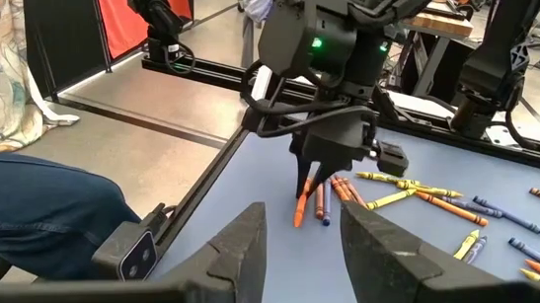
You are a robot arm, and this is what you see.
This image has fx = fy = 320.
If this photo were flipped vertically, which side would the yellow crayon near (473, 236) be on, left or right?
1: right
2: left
1
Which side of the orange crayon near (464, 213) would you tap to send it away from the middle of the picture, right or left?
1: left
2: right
1
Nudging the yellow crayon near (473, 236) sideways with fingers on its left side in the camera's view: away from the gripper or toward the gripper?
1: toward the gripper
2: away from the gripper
2
